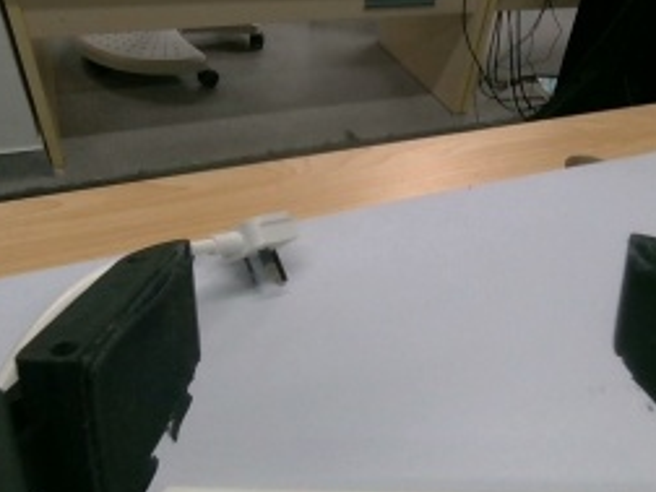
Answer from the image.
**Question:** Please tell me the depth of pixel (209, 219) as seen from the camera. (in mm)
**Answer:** 391

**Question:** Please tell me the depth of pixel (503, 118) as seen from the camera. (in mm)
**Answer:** 1752

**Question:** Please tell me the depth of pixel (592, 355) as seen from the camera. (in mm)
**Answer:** 303

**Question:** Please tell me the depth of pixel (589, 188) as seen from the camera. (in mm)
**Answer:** 422

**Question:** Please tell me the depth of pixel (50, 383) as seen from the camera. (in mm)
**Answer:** 65

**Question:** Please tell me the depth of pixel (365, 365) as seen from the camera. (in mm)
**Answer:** 288

